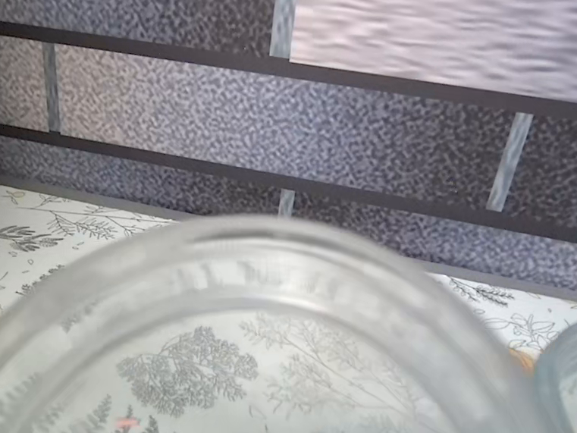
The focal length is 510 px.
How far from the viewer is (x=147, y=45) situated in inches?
14.69

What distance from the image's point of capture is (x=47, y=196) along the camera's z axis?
385mm

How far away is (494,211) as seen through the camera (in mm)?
405

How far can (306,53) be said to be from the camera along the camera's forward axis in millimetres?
365

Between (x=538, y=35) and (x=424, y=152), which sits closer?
(x=538, y=35)

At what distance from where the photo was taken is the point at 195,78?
38.2 centimetres

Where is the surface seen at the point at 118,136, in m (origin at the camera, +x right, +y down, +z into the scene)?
(-0.144, -0.063, 0.411)

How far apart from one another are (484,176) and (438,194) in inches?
1.33

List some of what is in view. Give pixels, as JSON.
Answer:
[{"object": "small clear empty jar", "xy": [224, 290]}]

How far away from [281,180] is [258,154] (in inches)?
1.07

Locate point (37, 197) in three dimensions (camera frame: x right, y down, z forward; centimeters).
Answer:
(-20.1, -1.4, 38.3)

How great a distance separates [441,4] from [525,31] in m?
0.055

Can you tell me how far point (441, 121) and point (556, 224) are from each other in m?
0.113

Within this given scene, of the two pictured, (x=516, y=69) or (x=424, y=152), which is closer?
(x=516, y=69)

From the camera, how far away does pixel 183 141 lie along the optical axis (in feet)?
1.336

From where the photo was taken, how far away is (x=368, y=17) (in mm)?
350

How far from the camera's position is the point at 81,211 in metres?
0.377
